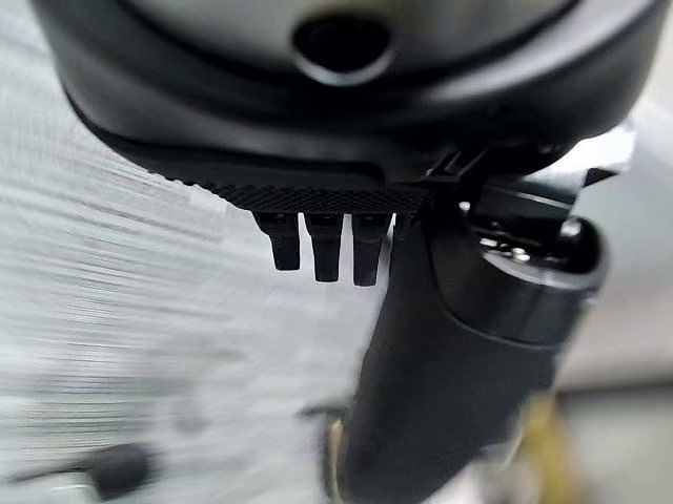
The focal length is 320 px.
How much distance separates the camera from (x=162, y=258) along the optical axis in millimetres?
582

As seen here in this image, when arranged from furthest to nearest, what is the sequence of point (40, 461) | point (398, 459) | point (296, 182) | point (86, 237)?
point (86, 237)
point (40, 461)
point (398, 459)
point (296, 182)

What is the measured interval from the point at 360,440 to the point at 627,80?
9.7 centimetres

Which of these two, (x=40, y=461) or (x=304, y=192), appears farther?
(x=40, y=461)

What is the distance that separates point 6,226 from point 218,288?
0.315 m

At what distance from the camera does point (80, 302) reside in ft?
1.629

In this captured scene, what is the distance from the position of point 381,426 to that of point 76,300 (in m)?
0.599

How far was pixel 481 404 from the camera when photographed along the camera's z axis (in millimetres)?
66

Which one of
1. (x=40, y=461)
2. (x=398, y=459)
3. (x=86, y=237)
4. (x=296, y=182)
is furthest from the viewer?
(x=86, y=237)

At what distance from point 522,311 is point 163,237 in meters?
0.661

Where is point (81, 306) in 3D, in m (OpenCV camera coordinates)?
(-0.422, 0.066, 0.497)

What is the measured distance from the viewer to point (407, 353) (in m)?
0.068

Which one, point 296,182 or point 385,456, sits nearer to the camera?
point 296,182

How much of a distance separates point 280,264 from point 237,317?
523 mm

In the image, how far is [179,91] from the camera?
1.89 inches

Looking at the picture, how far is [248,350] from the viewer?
2.114 ft

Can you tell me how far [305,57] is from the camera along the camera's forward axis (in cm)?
4.6

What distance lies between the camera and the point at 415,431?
0.079 metres

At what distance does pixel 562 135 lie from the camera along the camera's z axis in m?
0.049

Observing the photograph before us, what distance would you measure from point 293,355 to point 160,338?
26.5 centimetres

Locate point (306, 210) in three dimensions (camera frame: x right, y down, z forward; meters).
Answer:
(-0.012, -0.014, 0.085)

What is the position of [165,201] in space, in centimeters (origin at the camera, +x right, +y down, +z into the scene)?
(-35.8, -12.1, 61.2)

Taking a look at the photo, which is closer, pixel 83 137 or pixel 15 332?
pixel 15 332
